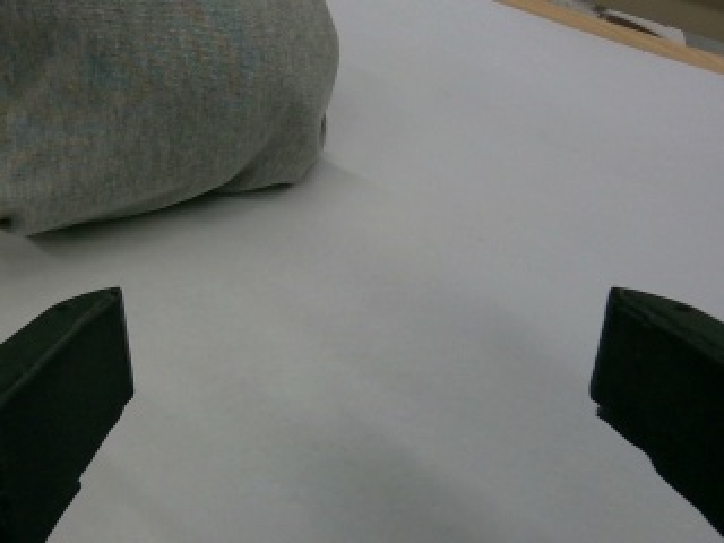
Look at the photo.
cloth (x, y): column 118, row 102
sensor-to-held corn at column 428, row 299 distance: not in the image
closer one (the spot at pixel column 704, row 270, the spot at pixel column 121, row 507): the spot at pixel column 121, row 507
